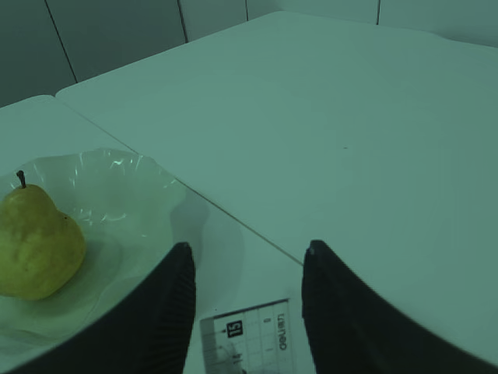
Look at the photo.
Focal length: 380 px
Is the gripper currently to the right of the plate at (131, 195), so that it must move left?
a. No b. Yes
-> b
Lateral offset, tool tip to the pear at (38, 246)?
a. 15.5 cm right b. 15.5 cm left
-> b
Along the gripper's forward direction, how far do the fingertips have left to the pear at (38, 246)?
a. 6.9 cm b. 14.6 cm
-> b
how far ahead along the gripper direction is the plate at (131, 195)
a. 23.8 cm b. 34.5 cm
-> a
